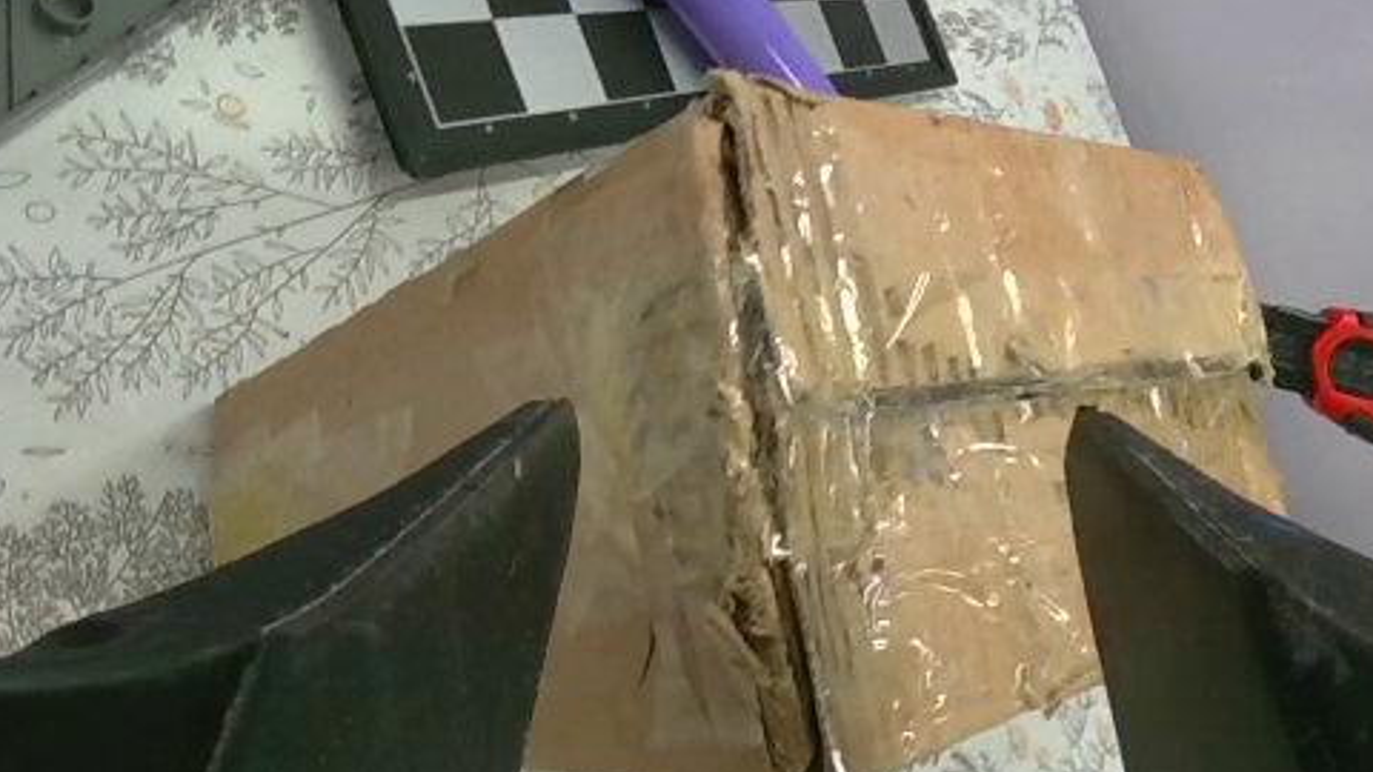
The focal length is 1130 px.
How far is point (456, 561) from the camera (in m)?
0.101
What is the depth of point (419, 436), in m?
0.218
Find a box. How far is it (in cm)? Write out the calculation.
Location: (828, 321)
Edge pixels: (589, 175), (952, 741)
Apparent size = √((952 - 589)² + (741 - 175)²) = 672 px
Real size ≈ 10.2 cm
Depth = focal length × real size / apparent size = 1130 × 10.2 / 672 = 17.2 cm
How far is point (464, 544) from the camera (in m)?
0.103
